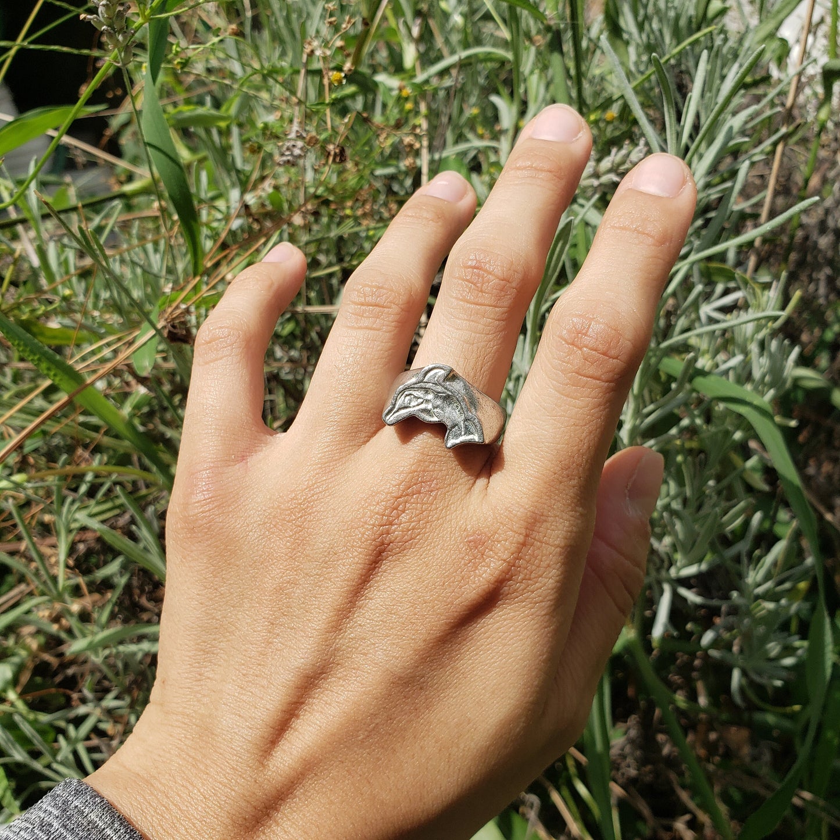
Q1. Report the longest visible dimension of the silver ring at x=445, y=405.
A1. 0.025 m

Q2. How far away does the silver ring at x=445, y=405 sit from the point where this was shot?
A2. 0.237 m

